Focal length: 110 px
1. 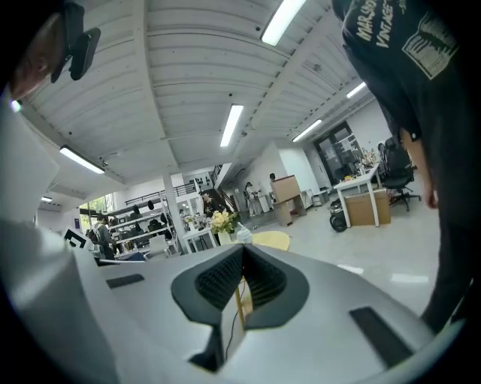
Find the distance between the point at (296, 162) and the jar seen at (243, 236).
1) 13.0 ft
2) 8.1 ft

1

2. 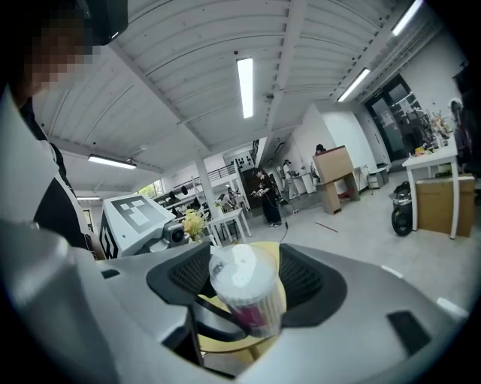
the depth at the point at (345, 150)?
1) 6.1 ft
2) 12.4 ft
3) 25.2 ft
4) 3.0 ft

1

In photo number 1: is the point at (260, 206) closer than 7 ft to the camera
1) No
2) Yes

1

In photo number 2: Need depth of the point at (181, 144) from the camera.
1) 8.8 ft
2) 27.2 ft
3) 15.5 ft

1

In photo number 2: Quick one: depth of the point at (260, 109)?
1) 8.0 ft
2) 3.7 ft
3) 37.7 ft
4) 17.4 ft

1

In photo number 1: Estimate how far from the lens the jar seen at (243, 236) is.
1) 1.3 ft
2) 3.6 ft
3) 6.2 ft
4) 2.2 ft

4

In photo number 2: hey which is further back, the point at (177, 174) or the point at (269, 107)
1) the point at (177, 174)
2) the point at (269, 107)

1

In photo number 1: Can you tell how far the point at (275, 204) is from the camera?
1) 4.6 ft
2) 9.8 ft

2

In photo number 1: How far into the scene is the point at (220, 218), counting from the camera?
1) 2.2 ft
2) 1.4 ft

1

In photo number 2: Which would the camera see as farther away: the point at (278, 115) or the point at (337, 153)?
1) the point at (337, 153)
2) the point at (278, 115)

2

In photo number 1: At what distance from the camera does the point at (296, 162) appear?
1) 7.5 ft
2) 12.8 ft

2

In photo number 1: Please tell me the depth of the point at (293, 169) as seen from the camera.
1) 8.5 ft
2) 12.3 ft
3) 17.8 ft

2

